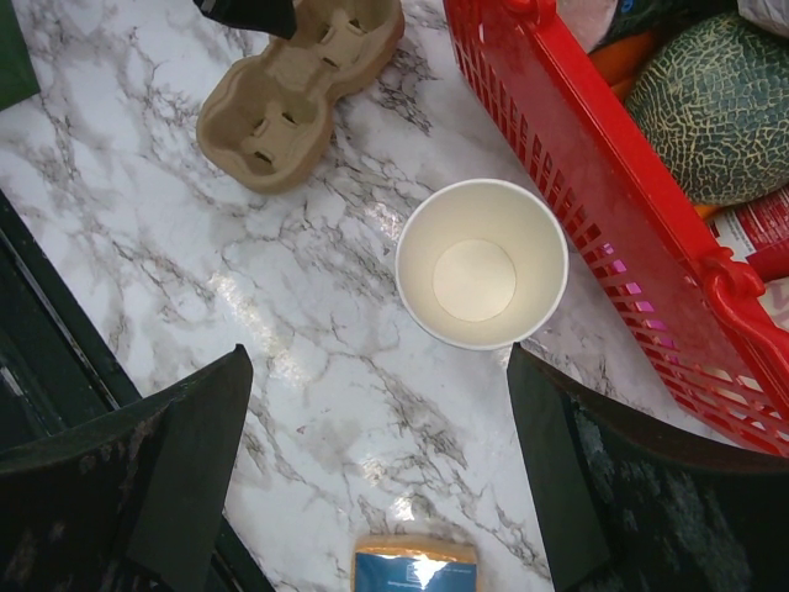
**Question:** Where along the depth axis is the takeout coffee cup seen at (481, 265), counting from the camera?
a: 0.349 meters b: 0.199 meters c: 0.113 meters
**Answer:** a

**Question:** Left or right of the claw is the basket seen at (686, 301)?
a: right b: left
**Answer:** a

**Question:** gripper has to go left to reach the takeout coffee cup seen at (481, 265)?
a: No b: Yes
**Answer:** a

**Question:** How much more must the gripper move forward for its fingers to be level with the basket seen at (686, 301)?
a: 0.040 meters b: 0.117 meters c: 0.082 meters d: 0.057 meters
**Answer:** c

